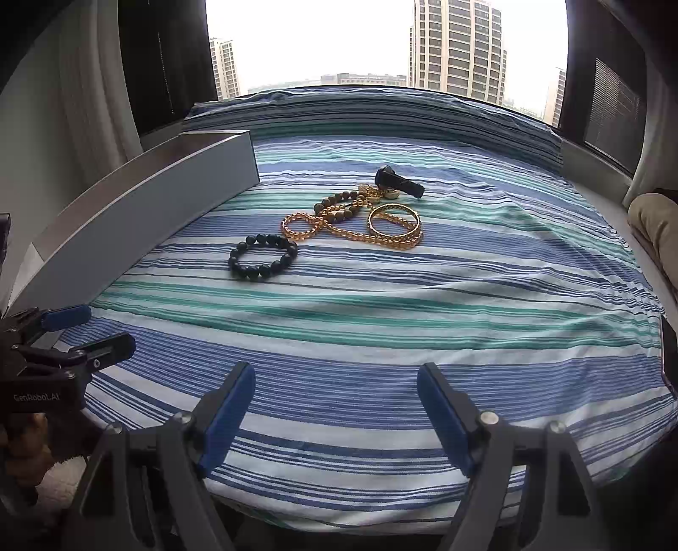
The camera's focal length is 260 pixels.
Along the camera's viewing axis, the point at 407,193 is 0.350 meters out.
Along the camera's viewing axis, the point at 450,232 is 0.302 meters out.
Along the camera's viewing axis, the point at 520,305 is 0.222 meters out.
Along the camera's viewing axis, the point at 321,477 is 0.140 meters out.
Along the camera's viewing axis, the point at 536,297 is 0.226 meters out.
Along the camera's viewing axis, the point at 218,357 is 0.203 meters out.
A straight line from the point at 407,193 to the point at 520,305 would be 0.221 meters long.
